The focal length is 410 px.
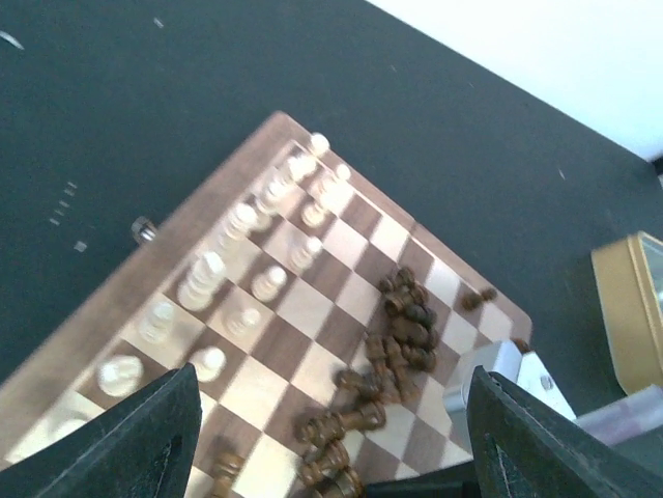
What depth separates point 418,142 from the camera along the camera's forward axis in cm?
42.8

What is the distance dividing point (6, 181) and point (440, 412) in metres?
0.307

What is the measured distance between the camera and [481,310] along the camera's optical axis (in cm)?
33.9

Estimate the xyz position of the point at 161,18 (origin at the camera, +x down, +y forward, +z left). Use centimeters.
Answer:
(-19.3, 33.2, 14.2)

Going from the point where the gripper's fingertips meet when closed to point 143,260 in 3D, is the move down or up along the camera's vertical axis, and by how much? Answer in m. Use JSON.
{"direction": "up", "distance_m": 0.028}

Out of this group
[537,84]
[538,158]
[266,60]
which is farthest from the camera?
[537,84]

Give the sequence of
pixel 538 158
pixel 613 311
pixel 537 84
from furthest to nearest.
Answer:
1. pixel 537 84
2. pixel 538 158
3. pixel 613 311

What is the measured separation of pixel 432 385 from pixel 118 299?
20.9 centimetres

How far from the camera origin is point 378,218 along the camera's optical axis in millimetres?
323

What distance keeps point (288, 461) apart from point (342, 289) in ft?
0.364

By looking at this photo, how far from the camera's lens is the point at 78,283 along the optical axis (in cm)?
22.8

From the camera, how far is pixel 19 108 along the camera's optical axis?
9.86 inches

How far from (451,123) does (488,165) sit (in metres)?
0.065

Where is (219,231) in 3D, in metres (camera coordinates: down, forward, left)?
(-0.012, 0.255, 0.072)

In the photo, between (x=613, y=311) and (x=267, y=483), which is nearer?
(x=267, y=483)

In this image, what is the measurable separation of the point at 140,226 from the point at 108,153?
0.067 m

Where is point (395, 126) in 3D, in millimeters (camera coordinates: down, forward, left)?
(-130, 421, -64)

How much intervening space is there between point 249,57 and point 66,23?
13.7 centimetres

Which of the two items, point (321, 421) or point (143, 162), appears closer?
point (321, 421)

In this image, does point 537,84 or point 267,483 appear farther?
point 537,84

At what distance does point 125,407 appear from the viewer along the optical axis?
0.070 m

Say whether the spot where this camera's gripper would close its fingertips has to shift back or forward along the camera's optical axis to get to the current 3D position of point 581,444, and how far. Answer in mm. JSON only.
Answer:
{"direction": "back", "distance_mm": 36}

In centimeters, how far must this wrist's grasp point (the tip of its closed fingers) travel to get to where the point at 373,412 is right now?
15.8

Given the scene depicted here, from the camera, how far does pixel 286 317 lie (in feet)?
0.832

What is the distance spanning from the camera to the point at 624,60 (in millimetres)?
600

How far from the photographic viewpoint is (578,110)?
0.689m

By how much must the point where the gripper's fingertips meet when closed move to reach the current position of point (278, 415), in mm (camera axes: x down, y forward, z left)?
(59, 132, 32)
